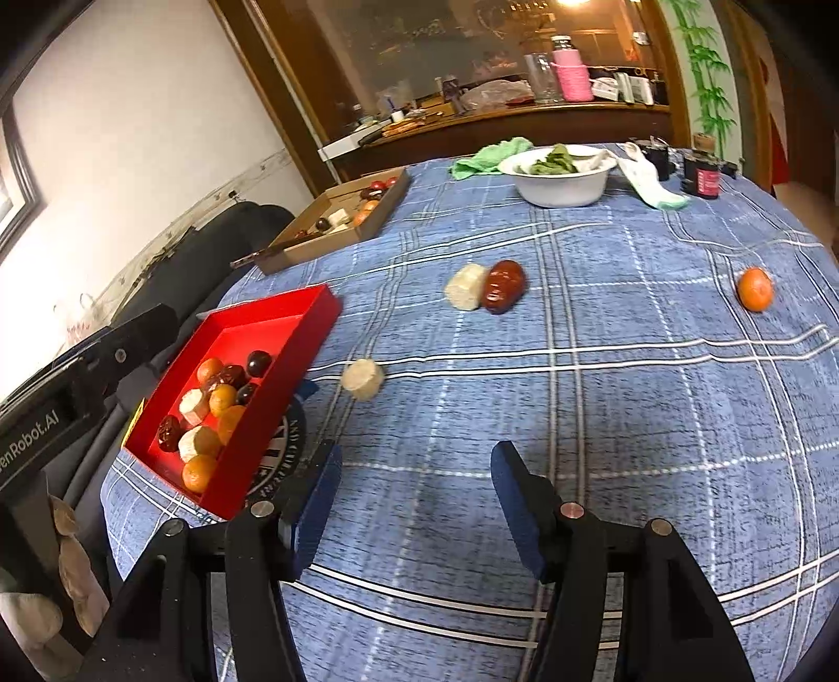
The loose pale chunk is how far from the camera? 0.220 metres
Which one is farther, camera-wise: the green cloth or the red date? The green cloth
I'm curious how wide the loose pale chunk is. 0.029 metres
